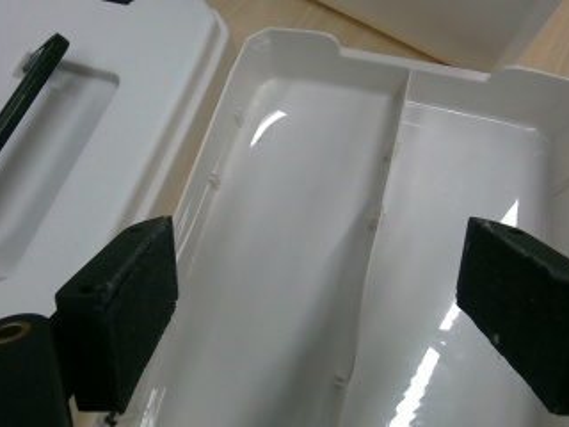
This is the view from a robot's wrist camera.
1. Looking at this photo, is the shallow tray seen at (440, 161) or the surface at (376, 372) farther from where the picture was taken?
the shallow tray seen at (440, 161)
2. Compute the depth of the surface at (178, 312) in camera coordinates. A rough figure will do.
18 cm
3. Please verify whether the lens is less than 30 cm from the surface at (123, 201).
yes
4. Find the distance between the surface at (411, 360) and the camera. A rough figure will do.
17 cm
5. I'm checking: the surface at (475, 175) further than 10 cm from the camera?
yes
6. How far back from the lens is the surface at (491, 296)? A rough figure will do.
9 cm
